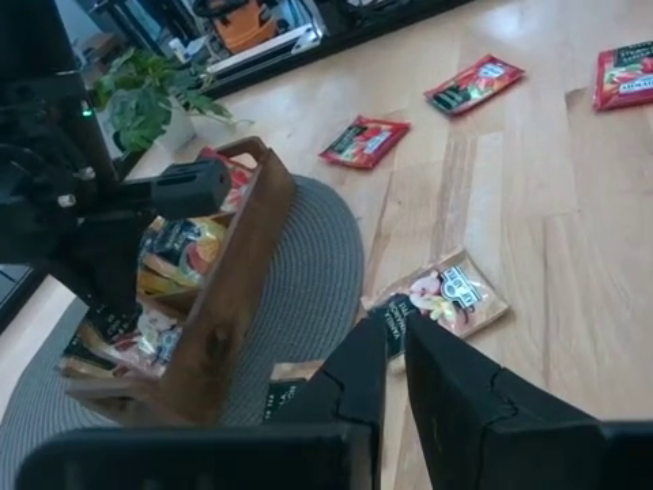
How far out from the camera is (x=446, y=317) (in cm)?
25.1

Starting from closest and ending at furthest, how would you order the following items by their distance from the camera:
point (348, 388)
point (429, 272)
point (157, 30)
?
point (348, 388)
point (429, 272)
point (157, 30)

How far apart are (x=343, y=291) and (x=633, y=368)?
176 mm

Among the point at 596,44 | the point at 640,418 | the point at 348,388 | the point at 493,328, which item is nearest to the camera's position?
the point at 348,388

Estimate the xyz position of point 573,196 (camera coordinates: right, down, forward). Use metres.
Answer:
(0.155, -0.030, 0.268)

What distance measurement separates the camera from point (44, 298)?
55.2 centimetres

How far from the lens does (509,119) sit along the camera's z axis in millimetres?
348

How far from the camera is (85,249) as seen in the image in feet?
0.85

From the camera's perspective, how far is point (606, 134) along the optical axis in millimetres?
288

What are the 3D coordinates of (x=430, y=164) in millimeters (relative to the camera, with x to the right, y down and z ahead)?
(86, -66, 358)

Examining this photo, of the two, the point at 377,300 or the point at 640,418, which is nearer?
the point at 640,418

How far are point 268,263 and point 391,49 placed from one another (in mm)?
339

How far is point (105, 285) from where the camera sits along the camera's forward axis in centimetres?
27.6

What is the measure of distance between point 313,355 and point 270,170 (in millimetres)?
179

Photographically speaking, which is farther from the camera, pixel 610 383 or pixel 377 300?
pixel 377 300

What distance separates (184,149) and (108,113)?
10.6cm

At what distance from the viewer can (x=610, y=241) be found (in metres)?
0.23

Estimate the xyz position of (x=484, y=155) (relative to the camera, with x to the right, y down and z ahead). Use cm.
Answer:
(12.2, -6.9, 33.4)

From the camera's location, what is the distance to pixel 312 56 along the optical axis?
2.132ft

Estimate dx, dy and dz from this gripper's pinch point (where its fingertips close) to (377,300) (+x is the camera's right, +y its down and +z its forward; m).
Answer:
(0.018, 0.016, 0.177)

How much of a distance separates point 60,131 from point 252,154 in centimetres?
19.1

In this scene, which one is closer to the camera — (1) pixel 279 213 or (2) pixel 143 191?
(2) pixel 143 191

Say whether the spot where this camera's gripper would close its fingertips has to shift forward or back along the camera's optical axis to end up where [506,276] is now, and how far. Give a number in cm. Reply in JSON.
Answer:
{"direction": "forward", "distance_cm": 14.5}

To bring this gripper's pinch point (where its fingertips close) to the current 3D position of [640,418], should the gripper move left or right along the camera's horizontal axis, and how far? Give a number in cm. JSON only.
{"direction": "right", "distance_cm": 12.1}

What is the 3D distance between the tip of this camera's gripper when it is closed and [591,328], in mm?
155

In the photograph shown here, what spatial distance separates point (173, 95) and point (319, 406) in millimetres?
642

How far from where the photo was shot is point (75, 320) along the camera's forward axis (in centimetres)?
47.2
